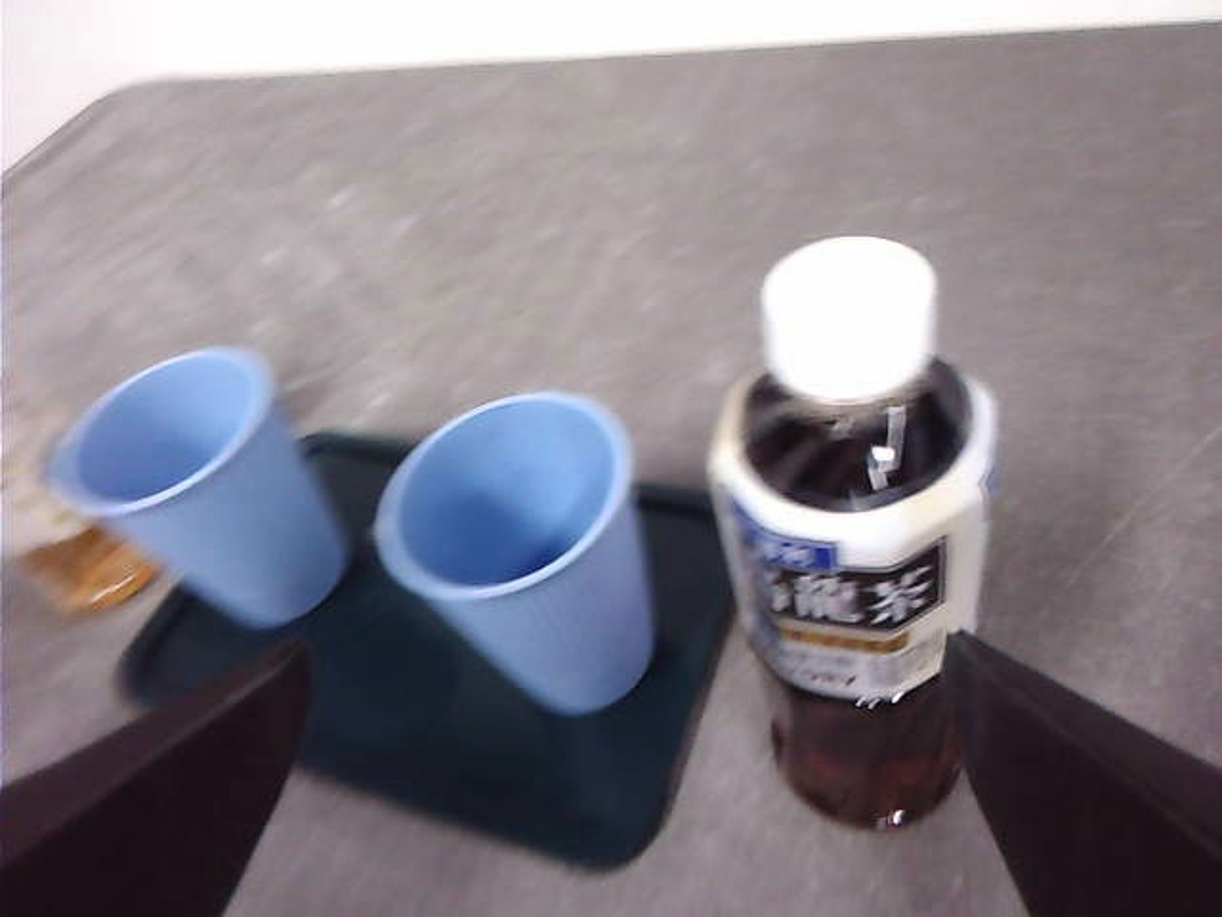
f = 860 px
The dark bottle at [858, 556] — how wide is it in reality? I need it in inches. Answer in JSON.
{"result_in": 2.4}
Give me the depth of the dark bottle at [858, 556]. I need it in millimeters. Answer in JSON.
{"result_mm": 180}
